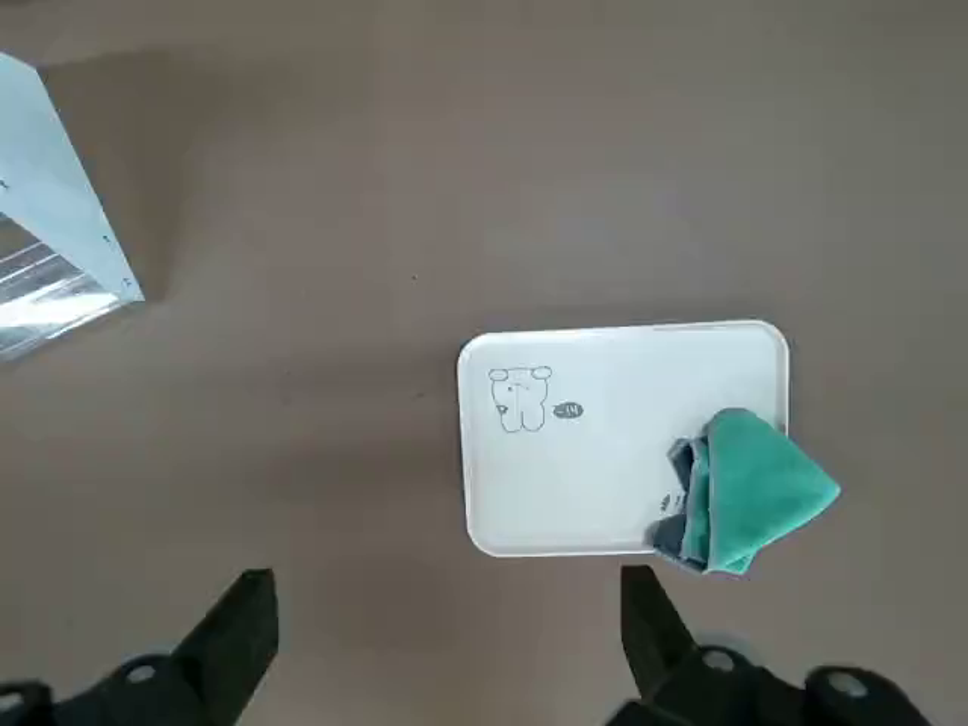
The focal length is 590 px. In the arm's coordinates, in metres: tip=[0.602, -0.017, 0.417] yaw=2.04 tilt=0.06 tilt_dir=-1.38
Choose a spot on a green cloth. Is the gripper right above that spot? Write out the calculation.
Green cloth: at (753, 490)
Where the gripper would land: (504, 380)
Gap right in the image ≈ 0.222 m
Gap up in the image ≈ -0.092 m
Image right, in the arm's axes = (cos(yaw), sin(yaw)) = (cos(2.04), sin(2.04)) = (-0.452, 0.892)
Image up, in the arm's axes = (-sin(yaw), cos(yaw)) = (-0.892, -0.452)
Move = gap right * image right + gap up * image up = 0.222 * (-0.452, 0.892) + (-0.092) * (-0.892, -0.452) = (-0.018, 0.240) m
Goal = tip + move = (0.602, -0.017) + (-0.018, 0.240) = (0.584, 0.223) m
Length of the move = sqrt((-0.018)^2 + 0.240^2) = 0.241 m
Lined up (within 0.02 m)? 0.241 >= 0.02, so no
